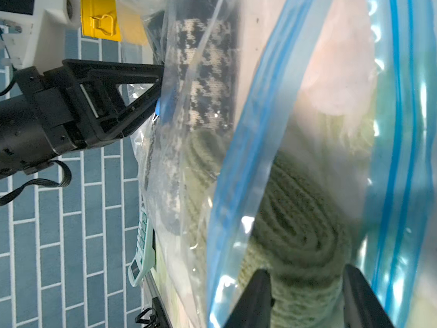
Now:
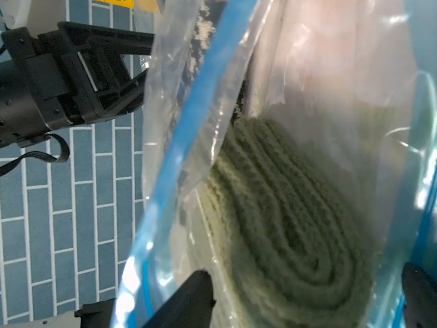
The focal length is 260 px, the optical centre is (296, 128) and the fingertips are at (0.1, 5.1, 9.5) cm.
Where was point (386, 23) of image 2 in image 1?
[335, 50]
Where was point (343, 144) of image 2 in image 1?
[309, 147]
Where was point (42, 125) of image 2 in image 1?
[49, 151]
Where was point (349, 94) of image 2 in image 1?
[311, 107]
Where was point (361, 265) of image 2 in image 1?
[341, 235]
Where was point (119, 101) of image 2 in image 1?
[117, 125]
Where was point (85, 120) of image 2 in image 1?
[88, 144]
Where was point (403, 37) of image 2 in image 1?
[347, 61]
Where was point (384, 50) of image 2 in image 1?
[333, 71]
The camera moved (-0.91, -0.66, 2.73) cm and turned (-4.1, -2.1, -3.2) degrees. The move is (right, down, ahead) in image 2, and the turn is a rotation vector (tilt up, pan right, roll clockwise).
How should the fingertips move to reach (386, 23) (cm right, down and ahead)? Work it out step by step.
Match in image 1: (335, 50)
Lens distortion: small
Corrected for the turn = (335, 50) rotated by (4.1, 2.1, 3.2) degrees = (351, 31)
Parallax in x = 351 - 386 = -35 px
Pixels from centre = 351 - 296 = 55 px
Depth = (focal length * move right - pixels from centre * move ahead) / parallax = (260 * (-0.91) - 55 * 2.73) / (-35) = (-236.6 - 150.15) / (-35) = -386.75 / (-35) = 11.1 cm
Right of the camera: about 3.8 cm
Down from the camera: about -4.2 cm
From the fingertips = (right, down, depth) - fingertips = (3.8, -4.2, 11.1) - (0.1, 5.1, 9.5) = (3.7, -9.3, 1.6) cm
Is that point where the fingertips would close? no
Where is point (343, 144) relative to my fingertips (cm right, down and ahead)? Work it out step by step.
Match in image 1: (309, 147)
Lens distortion: small
Corrected for the turn = (309, 147) rotated by (4.1, 2.1, 3.2) degrees = (318, 129)
Parallax in x = 318 - 343 = -25 px
Pixels from centre = 318 - 296 = 22 px
Depth = (focal length * move right - pixels from centre * move ahead) / parallax = (260 * (-0.91) - 22 * 2.73) / (-25) = (-236.6 - 60.06) / (-25) = -296.66 / (-25) = 11.9 cm
Right of the camera = (x - centre x) * depth / focal length = (343 - 296) * 11.9 / 260 = 2.2 cm
Down from the camera = (y - centre y) * depth / focal length = (144 - 128) * 11.9 / 260 = 0.7 cm
From the fingertips = (right, down, depth) - fingertips = (2.2, 0.7, 11.9) - (0.1, 5.1, 9.5) = (2.1, -4.4, 2.4) cm
Is that point where the fingertips would close? no
